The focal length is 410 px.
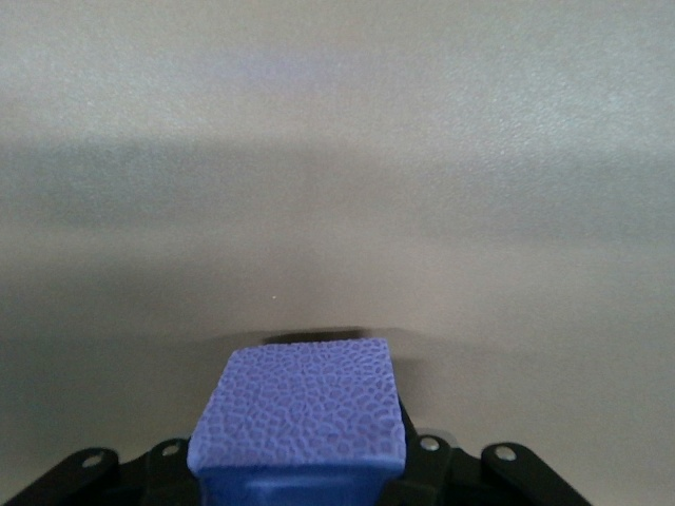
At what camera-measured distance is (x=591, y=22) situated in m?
0.135

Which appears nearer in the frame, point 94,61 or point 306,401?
point 306,401

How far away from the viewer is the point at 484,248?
155 millimetres

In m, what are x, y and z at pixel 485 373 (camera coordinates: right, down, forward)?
(0.060, 0.049, 0.169)

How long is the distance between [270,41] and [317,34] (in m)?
0.017

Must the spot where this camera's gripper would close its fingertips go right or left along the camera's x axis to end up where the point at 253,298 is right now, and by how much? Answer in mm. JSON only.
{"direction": "left", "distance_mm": 24}

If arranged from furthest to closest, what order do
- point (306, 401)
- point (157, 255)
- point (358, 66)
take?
1. point (157, 255)
2. point (358, 66)
3. point (306, 401)

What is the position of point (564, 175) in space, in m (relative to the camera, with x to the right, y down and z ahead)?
(0.082, -0.029, 0.148)

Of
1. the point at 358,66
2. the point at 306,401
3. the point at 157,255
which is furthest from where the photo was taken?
the point at 157,255

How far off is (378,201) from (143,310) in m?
0.106

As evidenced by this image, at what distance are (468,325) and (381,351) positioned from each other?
43 millimetres

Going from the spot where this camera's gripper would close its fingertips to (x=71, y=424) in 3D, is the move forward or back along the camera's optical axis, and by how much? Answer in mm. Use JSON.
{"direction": "forward", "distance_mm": 21}

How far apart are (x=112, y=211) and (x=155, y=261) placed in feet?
0.083

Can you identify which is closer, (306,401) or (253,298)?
(306,401)

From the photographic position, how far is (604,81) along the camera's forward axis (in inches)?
5.49

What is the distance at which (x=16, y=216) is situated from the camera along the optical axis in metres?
0.161

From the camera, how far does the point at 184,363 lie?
6.82 inches

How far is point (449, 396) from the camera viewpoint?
0.564 ft

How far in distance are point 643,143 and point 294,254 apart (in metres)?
0.133

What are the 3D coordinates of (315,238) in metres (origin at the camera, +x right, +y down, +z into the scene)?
(-0.009, -0.006, 0.157)

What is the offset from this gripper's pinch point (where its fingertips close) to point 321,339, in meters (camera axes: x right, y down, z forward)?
(0.003, -0.025, 0.004)

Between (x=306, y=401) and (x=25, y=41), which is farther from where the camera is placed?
(x=25, y=41)

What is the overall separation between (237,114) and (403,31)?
65mm

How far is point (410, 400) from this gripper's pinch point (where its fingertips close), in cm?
4.2

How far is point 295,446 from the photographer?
10.3cm

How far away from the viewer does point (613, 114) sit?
14.2 cm

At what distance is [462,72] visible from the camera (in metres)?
0.141
